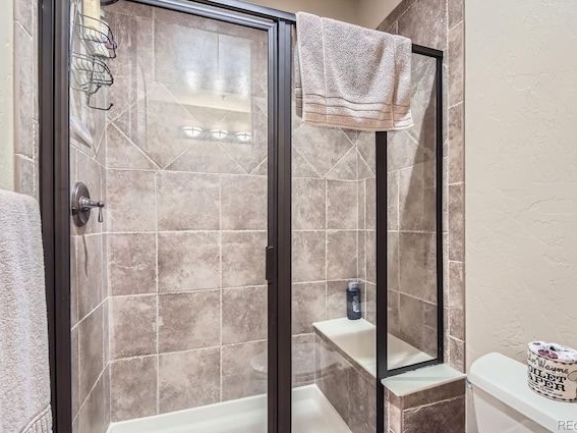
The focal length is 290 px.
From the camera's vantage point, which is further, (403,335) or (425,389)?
(403,335)

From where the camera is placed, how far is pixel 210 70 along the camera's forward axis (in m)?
1.58

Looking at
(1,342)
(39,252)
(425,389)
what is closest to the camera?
(1,342)

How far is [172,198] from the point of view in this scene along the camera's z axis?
1567mm

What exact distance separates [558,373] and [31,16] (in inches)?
65.4

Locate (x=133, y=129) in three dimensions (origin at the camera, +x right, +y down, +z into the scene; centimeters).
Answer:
(-79, -44, 151)

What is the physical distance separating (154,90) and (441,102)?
1412mm

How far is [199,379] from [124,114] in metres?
1.45

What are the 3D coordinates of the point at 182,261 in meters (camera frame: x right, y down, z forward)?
(-0.57, 0.24, 1.59)

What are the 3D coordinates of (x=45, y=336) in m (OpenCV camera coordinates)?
(-0.53, 0.26, 0.65)

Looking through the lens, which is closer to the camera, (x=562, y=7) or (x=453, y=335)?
(x=562, y=7)

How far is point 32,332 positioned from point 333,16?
217cm

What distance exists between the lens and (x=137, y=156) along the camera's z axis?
1516 millimetres

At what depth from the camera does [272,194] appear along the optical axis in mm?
1110

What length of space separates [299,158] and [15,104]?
1031mm

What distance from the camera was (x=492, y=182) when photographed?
1086 millimetres

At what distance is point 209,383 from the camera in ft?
5.32

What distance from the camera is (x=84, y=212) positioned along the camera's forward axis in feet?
3.75

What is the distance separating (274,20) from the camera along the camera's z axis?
1.06 meters

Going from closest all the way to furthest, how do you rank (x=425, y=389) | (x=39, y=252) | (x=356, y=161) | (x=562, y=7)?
(x=39, y=252), (x=562, y=7), (x=425, y=389), (x=356, y=161)

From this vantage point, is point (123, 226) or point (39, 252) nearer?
point (39, 252)

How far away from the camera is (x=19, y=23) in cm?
73

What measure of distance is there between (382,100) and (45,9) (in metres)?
1.09
